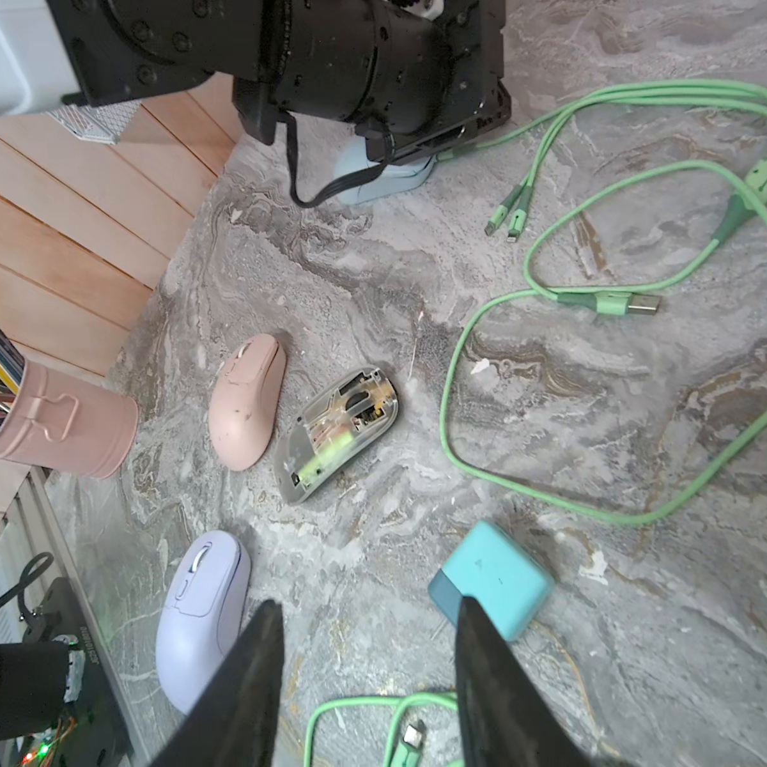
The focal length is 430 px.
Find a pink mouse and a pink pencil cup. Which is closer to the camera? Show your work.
Pink mouse: pixel (249, 385), depth: about 34.2 cm
Pink pencil cup: pixel (70, 424), depth: about 42.4 cm
Compare the depths: 34.2 < 42.4
Answer: pink mouse
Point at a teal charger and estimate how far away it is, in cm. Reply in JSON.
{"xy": [488, 571], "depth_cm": 20.2}
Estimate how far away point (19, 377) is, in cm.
41.3
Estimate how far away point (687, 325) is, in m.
0.216
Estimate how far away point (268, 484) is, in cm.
33.7
